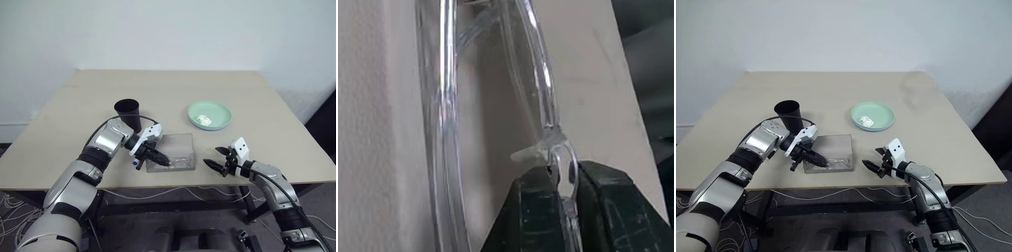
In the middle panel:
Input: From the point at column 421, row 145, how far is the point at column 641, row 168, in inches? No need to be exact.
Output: That's roughly 3 inches.
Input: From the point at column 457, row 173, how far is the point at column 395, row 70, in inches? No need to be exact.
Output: That's roughly 1 inch.
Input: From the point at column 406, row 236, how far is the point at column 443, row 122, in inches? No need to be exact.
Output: That's roughly 1 inch.
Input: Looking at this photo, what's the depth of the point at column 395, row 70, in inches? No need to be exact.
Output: The point at column 395, row 70 sits about 4 inches away.
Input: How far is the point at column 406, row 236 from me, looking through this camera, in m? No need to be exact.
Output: About 0.09 meters from the camera.
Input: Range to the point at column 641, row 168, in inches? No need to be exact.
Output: I'd say 6 inches.
